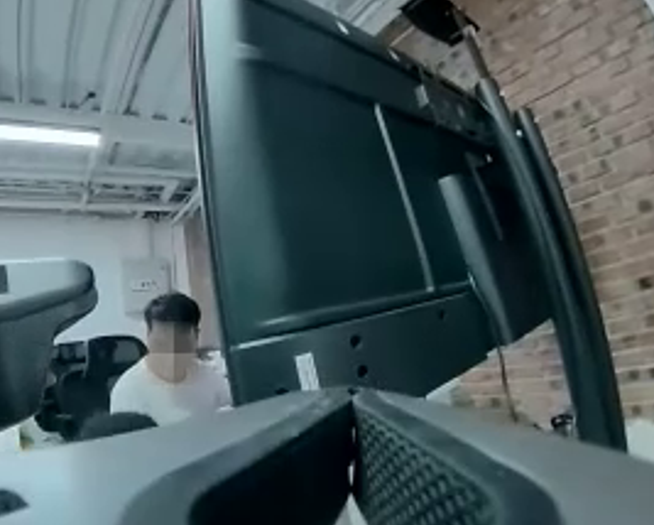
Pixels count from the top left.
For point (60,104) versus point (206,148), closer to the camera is point (206,148).
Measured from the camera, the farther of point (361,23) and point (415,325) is point (361,23).
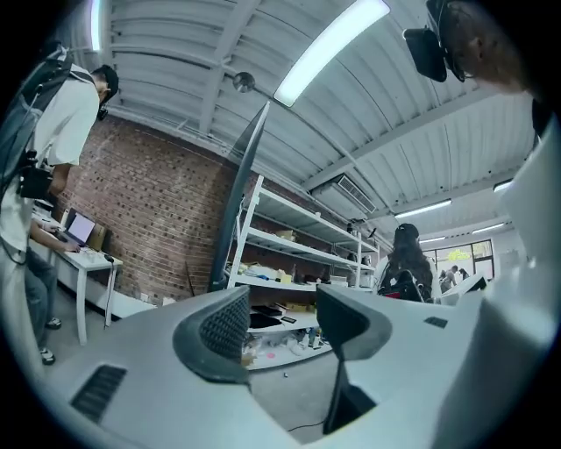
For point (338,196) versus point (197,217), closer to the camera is point (197,217).
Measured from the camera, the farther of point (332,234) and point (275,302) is point (332,234).
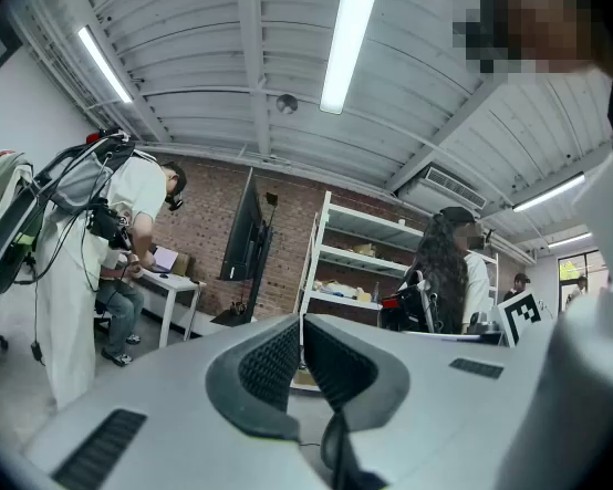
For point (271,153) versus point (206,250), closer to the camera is point (206,250).
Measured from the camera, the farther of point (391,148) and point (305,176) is point (305,176).
